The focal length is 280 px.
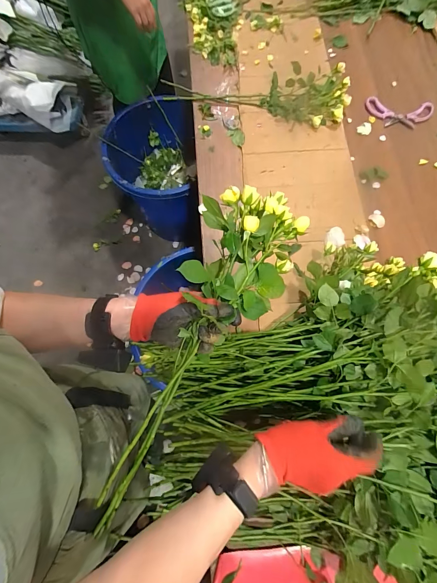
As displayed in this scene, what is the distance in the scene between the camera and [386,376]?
16.80 inches

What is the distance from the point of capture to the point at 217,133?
84.6cm

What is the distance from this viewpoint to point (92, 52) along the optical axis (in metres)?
1.247

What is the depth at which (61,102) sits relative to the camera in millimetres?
1544

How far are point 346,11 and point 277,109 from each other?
505 millimetres

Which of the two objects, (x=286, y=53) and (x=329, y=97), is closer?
(x=329, y=97)

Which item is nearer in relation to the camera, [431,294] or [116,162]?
[431,294]

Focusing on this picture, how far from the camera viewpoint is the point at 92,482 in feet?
1.310

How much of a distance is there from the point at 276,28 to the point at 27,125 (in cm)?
142.3

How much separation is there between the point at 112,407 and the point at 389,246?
2.457 ft

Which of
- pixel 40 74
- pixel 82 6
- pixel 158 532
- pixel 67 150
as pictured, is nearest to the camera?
pixel 158 532

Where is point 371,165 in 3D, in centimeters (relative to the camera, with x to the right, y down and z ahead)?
(43.3, -35.5, 79.8)

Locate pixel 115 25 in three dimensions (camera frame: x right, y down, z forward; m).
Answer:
(-0.399, -1.029, 1.095)

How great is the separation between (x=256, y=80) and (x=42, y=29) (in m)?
1.262

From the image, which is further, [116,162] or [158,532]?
[116,162]

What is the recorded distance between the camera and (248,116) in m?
0.860

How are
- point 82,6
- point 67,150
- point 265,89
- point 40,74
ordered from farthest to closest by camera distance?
point 67,150 → point 40,74 → point 82,6 → point 265,89

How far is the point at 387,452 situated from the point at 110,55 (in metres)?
1.649

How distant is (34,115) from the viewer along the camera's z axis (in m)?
1.506

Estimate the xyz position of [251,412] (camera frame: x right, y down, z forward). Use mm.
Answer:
(69, 253, 594)

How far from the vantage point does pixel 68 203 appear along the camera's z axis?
1662 mm

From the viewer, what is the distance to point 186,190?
1066mm

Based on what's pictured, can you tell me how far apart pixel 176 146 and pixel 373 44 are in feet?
2.780
